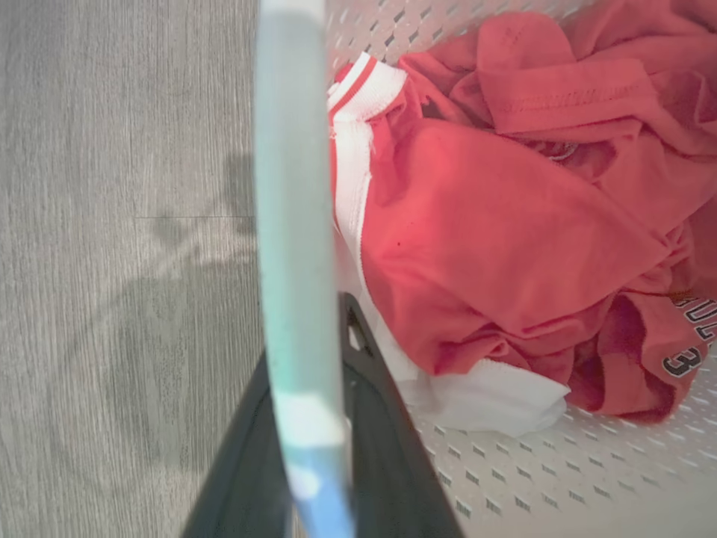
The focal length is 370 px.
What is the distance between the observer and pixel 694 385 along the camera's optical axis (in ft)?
0.683

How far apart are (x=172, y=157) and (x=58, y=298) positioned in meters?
0.118

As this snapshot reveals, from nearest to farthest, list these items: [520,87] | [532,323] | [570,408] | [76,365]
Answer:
1. [520,87]
2. [532,323]
3. [570,408]
4. [76,365]

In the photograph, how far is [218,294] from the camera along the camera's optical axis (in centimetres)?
24.2

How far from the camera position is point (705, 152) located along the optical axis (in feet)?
0.565

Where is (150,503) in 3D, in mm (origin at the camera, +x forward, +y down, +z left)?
(244, 164, 145)

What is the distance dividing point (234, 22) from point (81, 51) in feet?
0.326

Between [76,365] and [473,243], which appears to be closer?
[473,243]

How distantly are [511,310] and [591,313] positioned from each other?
50mm

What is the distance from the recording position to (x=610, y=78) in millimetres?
154

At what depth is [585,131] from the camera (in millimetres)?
163

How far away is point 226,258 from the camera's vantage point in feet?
0.789

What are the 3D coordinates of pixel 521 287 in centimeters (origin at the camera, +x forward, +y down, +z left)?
(17.4, 0.8, -7.5)

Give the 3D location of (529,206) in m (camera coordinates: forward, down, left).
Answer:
(0.167, -0.028, -0.076)

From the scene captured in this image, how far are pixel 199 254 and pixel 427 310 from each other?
155mm

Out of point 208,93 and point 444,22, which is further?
point 208,93

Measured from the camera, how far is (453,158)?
16.0 cm

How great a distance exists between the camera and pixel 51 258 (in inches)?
8.62

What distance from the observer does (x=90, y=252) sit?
0.733 ft

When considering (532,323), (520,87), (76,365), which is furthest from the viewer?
(76,365)

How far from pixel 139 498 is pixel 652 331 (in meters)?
0.330

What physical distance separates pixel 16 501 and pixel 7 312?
132mm

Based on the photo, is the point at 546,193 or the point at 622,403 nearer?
the point at 546,193
